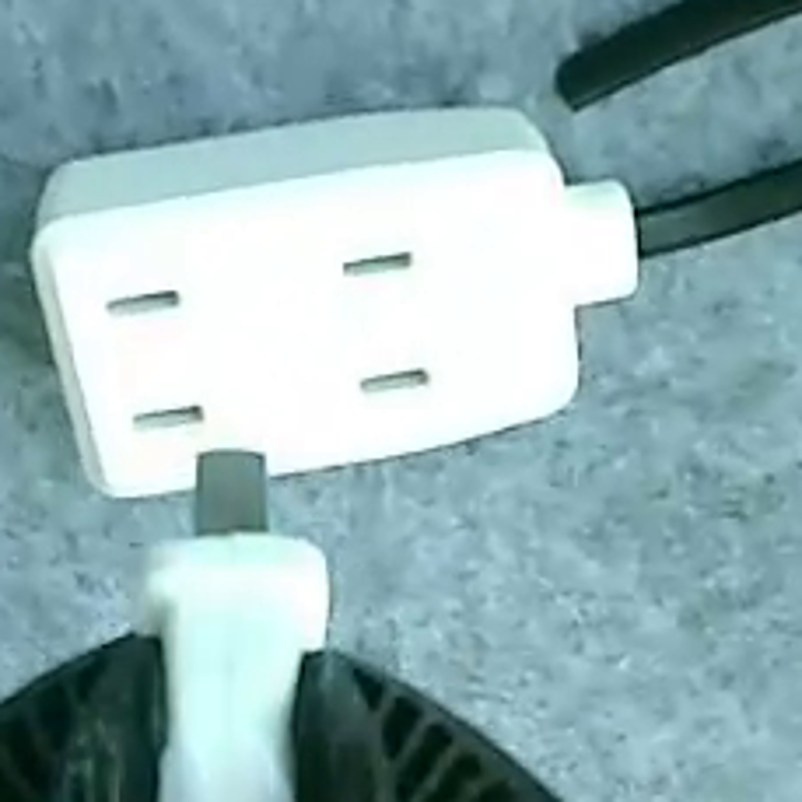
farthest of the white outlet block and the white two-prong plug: The white outlet block
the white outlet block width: 34 millimetres
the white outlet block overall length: 58 millimetres
